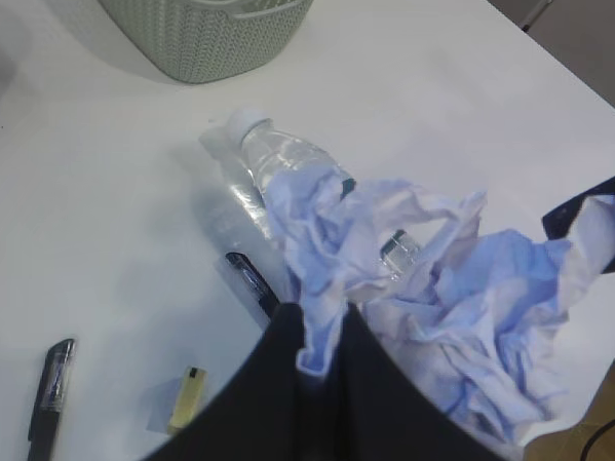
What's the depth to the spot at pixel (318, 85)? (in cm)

46.5 centimeters

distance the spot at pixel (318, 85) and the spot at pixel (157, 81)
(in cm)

14.5 centimeters

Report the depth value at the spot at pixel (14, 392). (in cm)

27.1 centimeters

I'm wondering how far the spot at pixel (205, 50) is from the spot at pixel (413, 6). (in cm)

31.4 centimeters

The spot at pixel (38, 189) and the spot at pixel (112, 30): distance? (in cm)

16.7 centimeters

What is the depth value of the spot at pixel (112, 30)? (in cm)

41.8 centimeters

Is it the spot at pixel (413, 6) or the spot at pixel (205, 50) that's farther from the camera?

the spot at pixel (413, 6)

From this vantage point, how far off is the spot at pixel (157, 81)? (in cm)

40.6 centimeters

